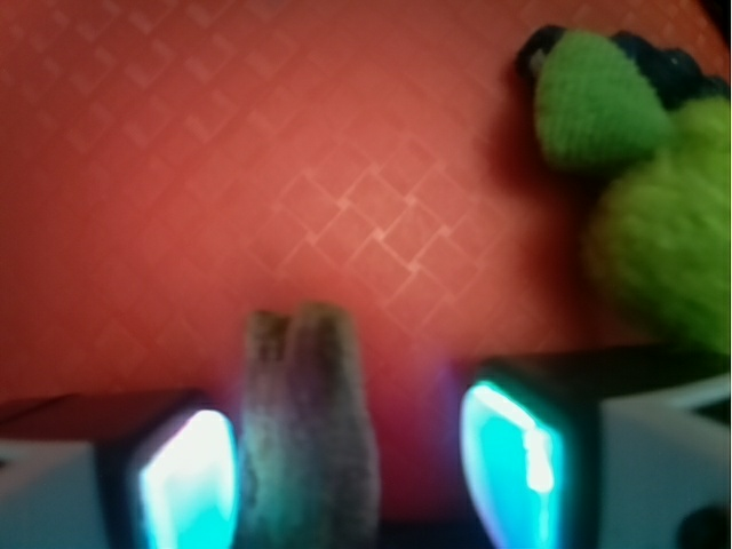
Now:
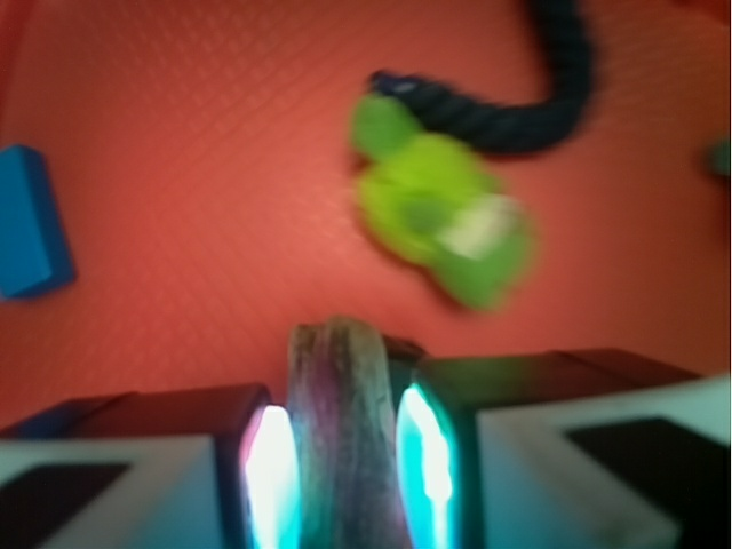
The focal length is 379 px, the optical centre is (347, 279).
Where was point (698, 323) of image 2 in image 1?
out of view
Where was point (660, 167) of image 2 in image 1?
out of view
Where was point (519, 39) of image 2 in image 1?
out of view
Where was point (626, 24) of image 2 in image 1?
out of view
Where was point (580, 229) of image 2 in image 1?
out of view
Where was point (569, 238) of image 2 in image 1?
out of view
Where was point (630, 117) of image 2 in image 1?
out of view
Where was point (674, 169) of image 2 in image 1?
out of view
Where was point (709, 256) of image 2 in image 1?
out of view
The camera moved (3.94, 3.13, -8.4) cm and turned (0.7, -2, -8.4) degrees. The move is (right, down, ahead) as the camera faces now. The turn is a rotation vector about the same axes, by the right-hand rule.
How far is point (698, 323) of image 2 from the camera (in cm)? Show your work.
Same point in image 1: out of view, so can't triangulate
Estimated depth ≈ 13.4 cm
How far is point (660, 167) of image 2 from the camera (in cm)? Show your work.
Same point in image 1: out of view, so can't triangulate
Estimated depth ≈ 13.6 cm
